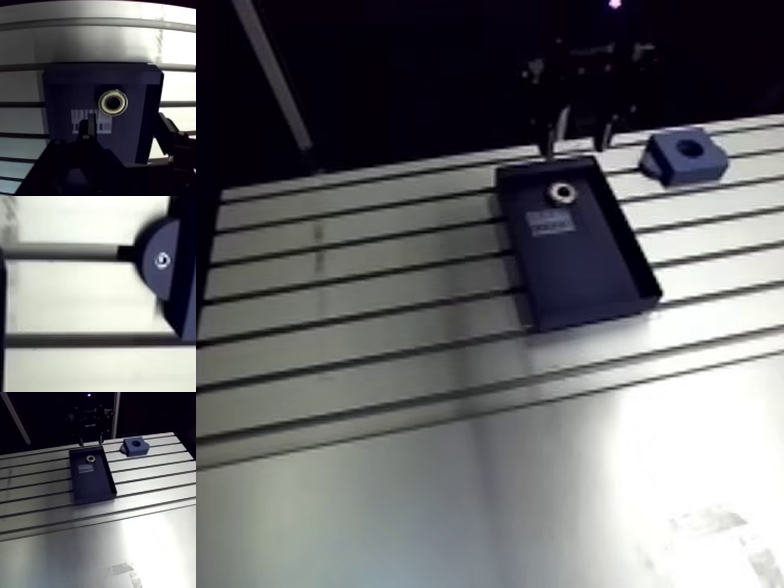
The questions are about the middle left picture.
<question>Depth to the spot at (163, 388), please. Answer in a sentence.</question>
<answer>It's roughly 27.9 cm from the lens.</answer>
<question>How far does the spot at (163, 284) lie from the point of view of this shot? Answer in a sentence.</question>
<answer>It's 23.9 cm away.</answer>
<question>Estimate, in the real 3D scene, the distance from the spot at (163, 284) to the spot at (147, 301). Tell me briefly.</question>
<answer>approx 1.7 cm</answer>
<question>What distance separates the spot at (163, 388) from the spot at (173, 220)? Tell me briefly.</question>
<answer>About 10.7 cm apart.</answer>
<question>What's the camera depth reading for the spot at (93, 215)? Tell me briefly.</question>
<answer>Roughly 22.6 cm.</answer>
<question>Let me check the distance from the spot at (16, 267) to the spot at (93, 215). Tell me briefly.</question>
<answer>Somewhere around 4.7 cm.</answer>
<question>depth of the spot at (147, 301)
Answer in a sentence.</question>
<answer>I'd say 25.2 cm.</answer>
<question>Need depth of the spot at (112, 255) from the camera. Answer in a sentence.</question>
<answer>It's roughly 24.5 cm from the lens.</answer>
